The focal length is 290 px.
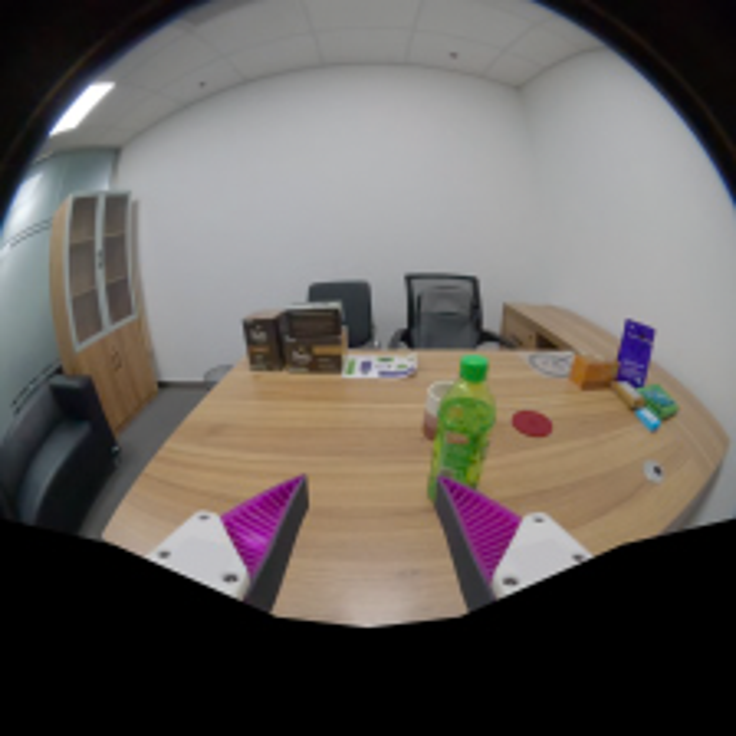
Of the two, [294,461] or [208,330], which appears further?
[208,330]

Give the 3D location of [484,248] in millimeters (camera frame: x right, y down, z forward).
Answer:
(751, -774, 1659)

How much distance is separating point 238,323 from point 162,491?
1.770m

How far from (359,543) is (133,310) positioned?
2.607m

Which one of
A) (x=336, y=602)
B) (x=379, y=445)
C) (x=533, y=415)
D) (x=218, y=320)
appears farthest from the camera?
(x=218, y=320)

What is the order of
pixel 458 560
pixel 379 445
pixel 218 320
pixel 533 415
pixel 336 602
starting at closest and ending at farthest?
pixel 458 560 → pixel 336 602 → pixel 379 445 → pixel 533 415 → pixel 218 320

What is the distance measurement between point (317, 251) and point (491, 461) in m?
1.658

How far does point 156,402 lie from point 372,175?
246.0 cm

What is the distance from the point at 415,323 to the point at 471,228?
32.32 inches

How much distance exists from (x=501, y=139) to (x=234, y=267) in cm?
206.9

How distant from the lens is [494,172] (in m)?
1.428

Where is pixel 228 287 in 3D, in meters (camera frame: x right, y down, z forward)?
(-1.004, -0.560, 1.809)

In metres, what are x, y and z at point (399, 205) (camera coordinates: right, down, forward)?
(0.182, -0.997, 1.575)

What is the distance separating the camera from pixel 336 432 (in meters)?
0.505

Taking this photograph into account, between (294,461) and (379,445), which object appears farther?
(379,445)

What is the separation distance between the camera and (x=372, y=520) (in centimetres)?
32.7

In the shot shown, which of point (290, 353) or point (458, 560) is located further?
point (290, 353)

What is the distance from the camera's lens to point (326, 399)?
1.996ft

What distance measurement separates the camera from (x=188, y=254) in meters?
1.704

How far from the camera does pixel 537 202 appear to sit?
148.3 centimetres

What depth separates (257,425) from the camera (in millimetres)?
522

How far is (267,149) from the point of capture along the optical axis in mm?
1403

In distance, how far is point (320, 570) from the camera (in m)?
0.258
